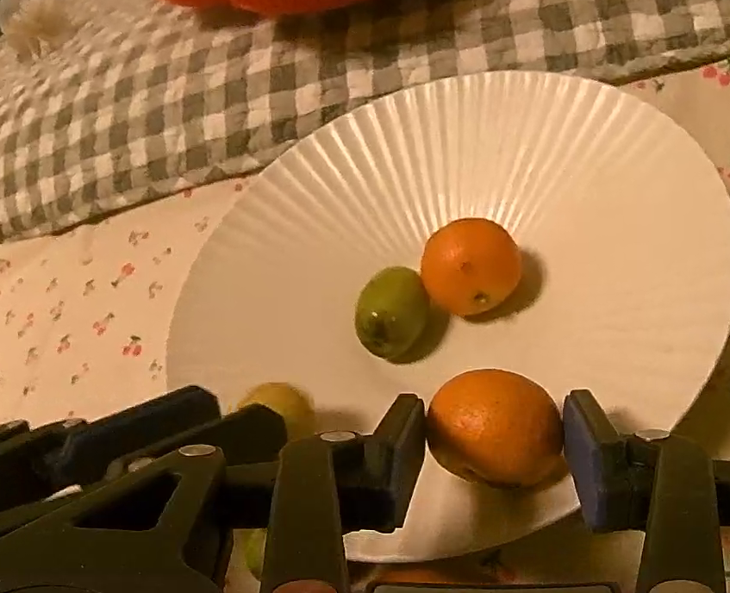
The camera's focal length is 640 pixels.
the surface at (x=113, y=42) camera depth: 439 millimeters
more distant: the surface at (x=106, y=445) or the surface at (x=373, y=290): the surface at (x=373, y=290)
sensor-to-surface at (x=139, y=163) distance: 383 millimeters
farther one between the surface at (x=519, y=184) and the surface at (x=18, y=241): the surface at (x=18, y=241)
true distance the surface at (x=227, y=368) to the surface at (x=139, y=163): 201 millimeters
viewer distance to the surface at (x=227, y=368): 240 millimeters
